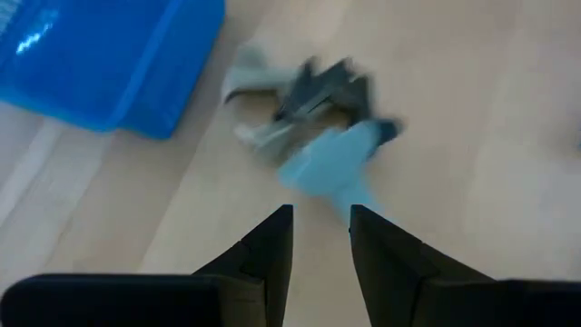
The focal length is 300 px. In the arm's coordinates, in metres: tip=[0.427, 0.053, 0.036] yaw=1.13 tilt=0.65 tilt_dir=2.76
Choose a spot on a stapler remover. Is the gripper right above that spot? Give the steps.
Stapler remover: pixel (304, 104)
Where the gripper would land: (317, 228)
Error right in the image ~ -0.005 m
Error up in the image ~ 0.051 m
Image right, in the arm's axes = (cos(yaw), sin(yaw)) = (cos(1.13), sin(1.13)) = (0.427, 0.904)
Image up, in the arm's axes = (-sin(yaw), cos(yaw)) = (-0.904, 0.427)
Move = error right * image right + error up * image up = -0.005 * (0.427, 0.904) + 0.051 * (-0.904, 0.427) = (-0.048, 0.017) m
Target = tip + move = (0.427, 0.053) + (-0.048, 0.017) = (0.379, 0.070) m
Length of the move = sqrt((-0.048)**2 + 0.017**2) = 0.051 m
Lined up (within 0.02 m)? 0.051 >= 0.02, so no
